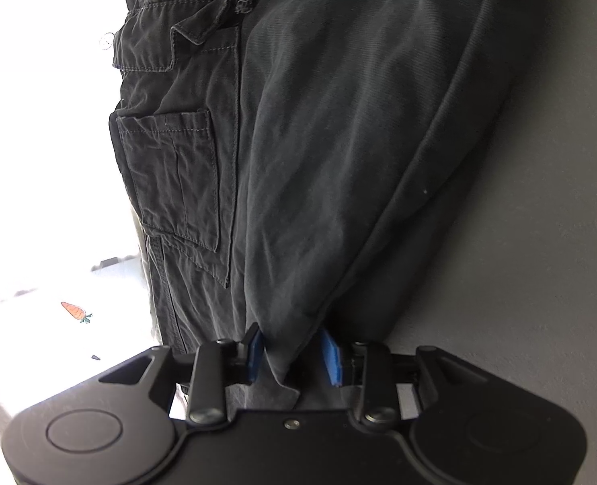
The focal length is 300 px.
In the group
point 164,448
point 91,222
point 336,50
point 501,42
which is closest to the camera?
point 164,448

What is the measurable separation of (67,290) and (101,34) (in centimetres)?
38.3

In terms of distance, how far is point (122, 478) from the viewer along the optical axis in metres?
0.032

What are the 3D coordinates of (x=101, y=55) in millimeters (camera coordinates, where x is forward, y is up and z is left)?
(285, 262, 270)

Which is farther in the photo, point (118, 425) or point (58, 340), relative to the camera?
point (58, 340)

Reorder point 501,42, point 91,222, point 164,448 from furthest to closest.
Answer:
point 91,222 > point 501,42 > point 164,448

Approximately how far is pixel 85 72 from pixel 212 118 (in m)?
0.290

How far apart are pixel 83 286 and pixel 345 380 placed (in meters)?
0.458

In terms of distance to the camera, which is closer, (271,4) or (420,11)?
(420,11)

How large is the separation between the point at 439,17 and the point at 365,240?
8.9 centimetres

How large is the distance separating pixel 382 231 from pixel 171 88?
18.1 centimetres

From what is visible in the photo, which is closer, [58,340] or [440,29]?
[440,29]

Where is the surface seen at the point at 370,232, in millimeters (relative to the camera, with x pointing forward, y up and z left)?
(108, 4, -26)

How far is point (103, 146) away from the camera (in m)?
0.343

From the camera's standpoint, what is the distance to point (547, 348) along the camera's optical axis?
80mm

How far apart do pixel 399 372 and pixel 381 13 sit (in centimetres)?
13.3

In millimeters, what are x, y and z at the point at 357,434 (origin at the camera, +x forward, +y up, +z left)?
(49, -37, -12)

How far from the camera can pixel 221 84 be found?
0.172 m

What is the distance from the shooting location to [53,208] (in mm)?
311

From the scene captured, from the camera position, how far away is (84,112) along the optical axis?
303mm

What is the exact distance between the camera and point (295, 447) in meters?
0.046

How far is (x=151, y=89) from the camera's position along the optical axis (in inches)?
7.42

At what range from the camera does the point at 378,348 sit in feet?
0.296
